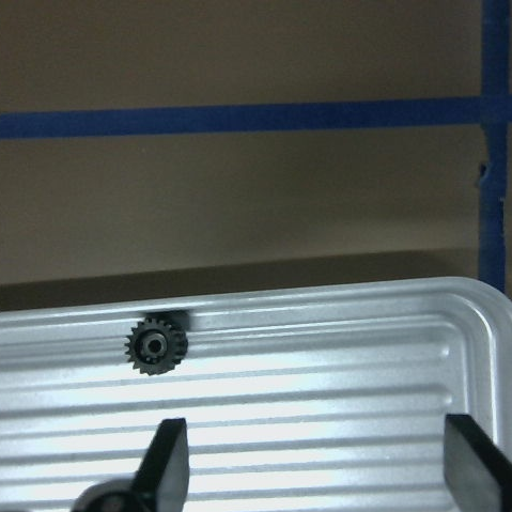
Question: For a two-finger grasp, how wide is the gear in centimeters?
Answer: The width of the gear is 2.1 cm.

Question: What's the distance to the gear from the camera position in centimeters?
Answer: The depth of the gear is 19.0 cm.

